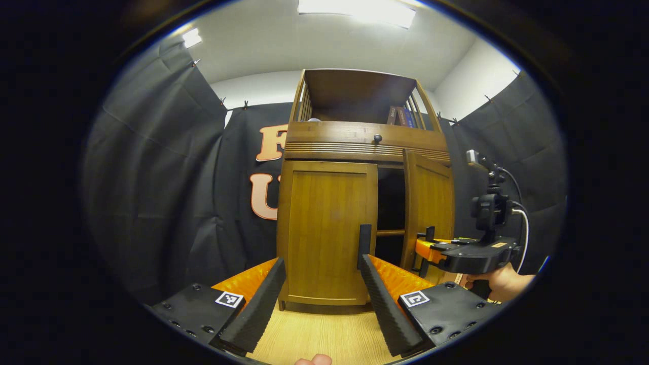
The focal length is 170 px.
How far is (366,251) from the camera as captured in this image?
0.393 meters

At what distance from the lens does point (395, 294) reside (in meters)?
0.074

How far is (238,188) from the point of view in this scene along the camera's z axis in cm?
103.7

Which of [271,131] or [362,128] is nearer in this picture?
[362,128]

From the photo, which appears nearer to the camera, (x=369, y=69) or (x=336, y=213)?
(x=336, y=213)

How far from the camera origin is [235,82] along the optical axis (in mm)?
1812

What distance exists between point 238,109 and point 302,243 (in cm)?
140.1

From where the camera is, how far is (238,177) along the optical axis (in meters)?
1.045

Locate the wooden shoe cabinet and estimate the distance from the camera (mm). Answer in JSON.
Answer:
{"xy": [355, 147], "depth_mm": 473}

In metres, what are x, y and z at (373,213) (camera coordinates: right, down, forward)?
(0.143, 0.090, 0.442)

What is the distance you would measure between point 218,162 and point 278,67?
206.6 centimetres

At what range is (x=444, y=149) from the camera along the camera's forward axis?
44.8cm

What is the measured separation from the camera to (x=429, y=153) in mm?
451

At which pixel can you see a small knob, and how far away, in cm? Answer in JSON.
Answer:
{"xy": [378, 137], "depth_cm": 45.6}

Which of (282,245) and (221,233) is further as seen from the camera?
(221,233)

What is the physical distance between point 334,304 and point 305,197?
0.419 metres

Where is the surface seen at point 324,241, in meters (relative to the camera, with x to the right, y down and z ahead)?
(0.001, 0.180, 0.432)

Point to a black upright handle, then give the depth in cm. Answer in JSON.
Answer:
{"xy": [364, 246], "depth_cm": 39.6}

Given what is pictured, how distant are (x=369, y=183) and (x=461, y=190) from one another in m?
1.006

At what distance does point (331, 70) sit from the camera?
63.3 cm
